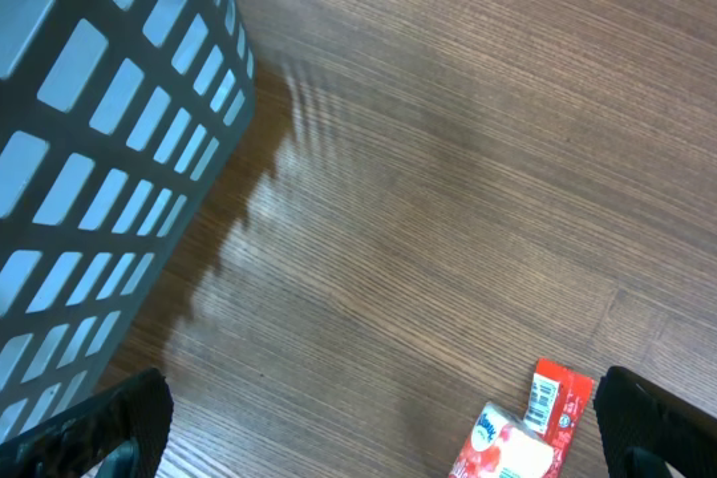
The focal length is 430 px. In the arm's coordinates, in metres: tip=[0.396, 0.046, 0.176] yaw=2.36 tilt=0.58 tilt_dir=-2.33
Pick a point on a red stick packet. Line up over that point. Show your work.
Red stick packet: pixel (560, 393)
Where the gripper would land: (387, 328)
Offset right in the picture ~ 0.110 m
Offset up in the picture ~ -0.039 m
Picture right, in the arm's axes = (cos(yaw), sin(yaw)) = (cos(2.36), sin(2.36)) = (-0.710, 0.704)
Picture up, in the arm's axes = (-sin(yaw), cos(yaw)) = (-0.704, -0.710)
Move = offset right * picture right + offset up * picture up = 0.110 * (-0.710, 0.704) + (-0.039) * (-0.704, -0.710) = (-0.051, 0.105) m
New position = tip + move = (0.396, 0.046) + (-0.051, 0.105) = (0.345, 0.151) m
Length of the move = sqrt((-0.051)**2 + 0.105**2) = 0.117 m
Lined up before the move (within 0.02 m)? 0.117 >= 0.02, so no
